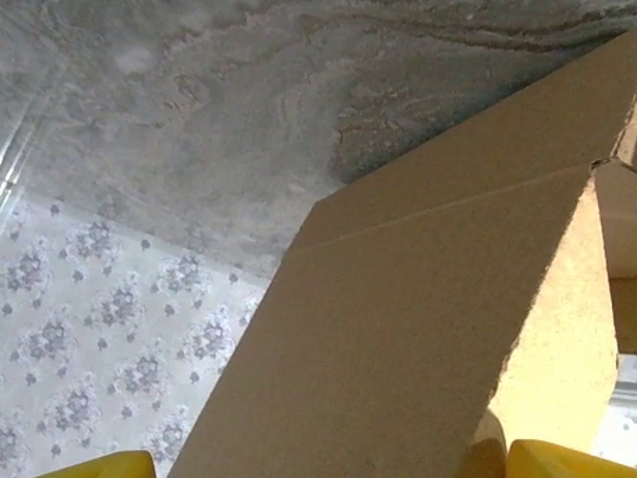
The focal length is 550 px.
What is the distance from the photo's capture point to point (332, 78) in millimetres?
192

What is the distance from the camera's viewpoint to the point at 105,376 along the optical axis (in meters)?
0.638

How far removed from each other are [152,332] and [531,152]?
602mm

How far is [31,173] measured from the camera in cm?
54.0

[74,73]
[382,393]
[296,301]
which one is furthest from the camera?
[74,73]

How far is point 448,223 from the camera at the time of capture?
0.471 feet

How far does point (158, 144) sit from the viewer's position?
0.322 metres

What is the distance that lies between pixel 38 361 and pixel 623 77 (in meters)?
0.671

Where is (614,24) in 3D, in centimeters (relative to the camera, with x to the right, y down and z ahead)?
(6.9, -5.0, 12.7)

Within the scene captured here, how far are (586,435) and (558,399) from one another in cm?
1.4

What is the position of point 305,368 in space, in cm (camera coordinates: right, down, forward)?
(-0.4, 4.1, 16.9)

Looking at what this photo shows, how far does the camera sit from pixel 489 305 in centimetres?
10.8

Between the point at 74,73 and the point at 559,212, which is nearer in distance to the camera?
the point at 559,212

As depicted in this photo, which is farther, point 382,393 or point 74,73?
point 74,73

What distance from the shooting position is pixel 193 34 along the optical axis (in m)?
0.196

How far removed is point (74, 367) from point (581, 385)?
639mm

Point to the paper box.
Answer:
(434, 322)

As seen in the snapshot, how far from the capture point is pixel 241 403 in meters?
0.203
